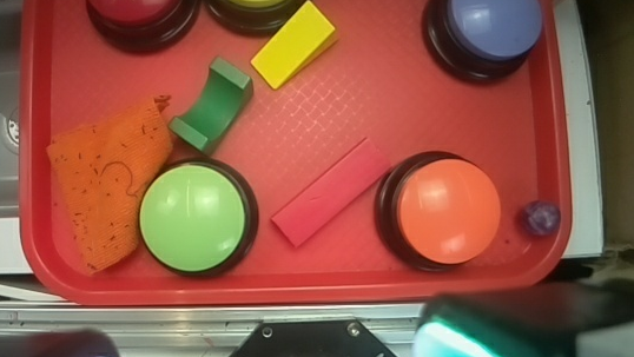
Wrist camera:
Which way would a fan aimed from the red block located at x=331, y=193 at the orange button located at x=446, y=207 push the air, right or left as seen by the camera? Right.
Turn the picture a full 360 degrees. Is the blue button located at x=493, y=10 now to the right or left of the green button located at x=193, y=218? Right.
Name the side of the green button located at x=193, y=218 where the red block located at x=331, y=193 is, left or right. Right.
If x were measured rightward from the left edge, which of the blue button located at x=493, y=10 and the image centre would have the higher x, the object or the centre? The object.
